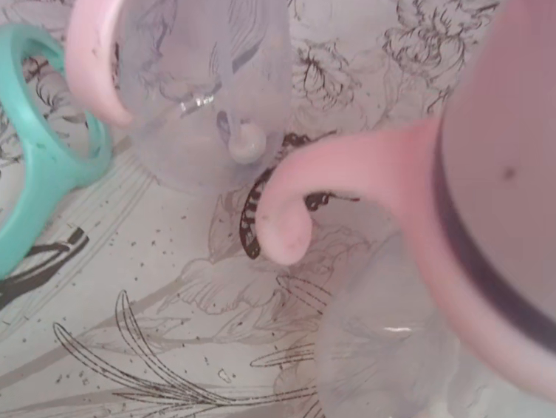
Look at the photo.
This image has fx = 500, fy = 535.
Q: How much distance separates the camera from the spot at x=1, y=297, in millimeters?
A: Around 209 millimeters.
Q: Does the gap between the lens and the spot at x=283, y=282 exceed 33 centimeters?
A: No
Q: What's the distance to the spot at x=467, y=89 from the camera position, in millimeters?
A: 88 millimeters from the camera.
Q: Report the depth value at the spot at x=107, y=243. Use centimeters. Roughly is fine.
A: Close to 23 centimeters.
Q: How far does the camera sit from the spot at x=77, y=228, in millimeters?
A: 234 millimeters.
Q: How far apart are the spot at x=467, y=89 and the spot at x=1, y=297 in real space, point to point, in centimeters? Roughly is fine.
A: Just about 20 centimeters.
